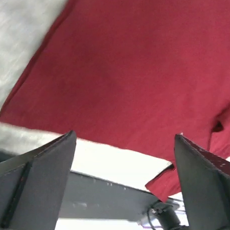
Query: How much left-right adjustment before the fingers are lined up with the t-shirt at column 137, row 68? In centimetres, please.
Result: Right: 1.1 cm
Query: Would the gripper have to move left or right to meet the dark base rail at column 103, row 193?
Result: Left
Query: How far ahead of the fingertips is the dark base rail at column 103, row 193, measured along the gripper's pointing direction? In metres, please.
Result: 0.046 m
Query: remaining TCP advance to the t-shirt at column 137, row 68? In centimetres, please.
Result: 10.6 cm
